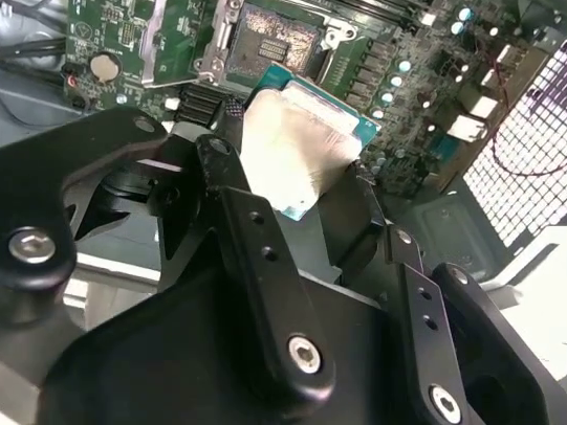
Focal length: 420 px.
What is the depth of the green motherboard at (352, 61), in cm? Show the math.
Physical span ~ 32.0 cm
Endpoints: (67, 61), (519, 61)
Span in pixels = 519 - 67 = 452 px
Depth = focal length * physical span / span in pixels = 420 * 32.0 / 452 = 29.7 cm
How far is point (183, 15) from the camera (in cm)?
28.5
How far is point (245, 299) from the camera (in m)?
0.07
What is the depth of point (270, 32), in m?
0.28
